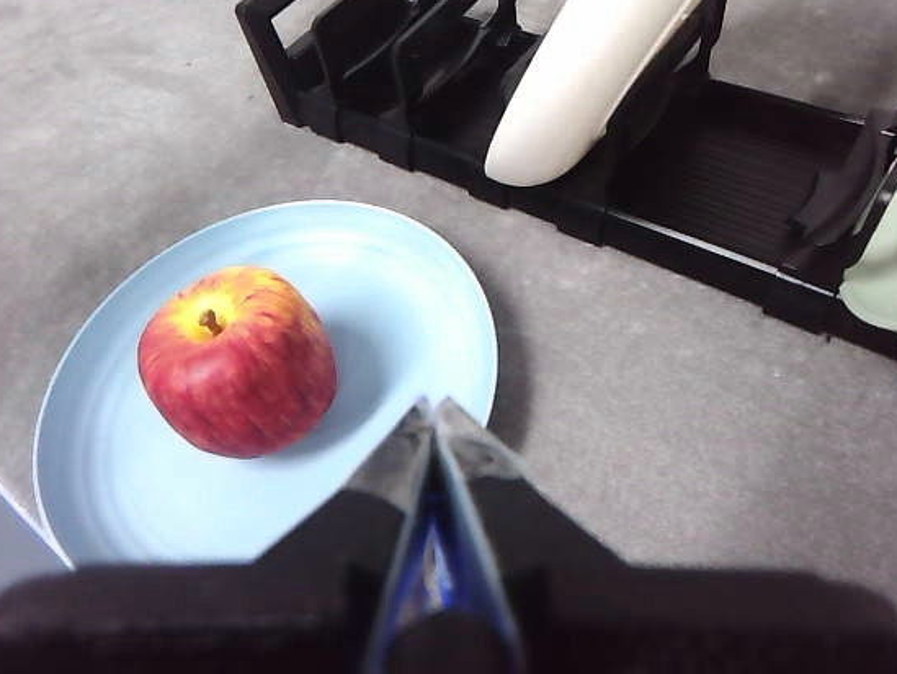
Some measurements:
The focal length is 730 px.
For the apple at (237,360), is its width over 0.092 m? no
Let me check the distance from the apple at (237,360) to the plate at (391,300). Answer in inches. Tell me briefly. The distance separating the apple at (237,360) and the plate at (391,300) is roughly 4.0 in.
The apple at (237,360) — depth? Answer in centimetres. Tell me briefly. The distance between the lens and the apple at (237,360) is 26.3 cm.
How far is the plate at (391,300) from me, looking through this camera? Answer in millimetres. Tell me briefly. The camera is separated from the plate at (391,300) by 348 mm.
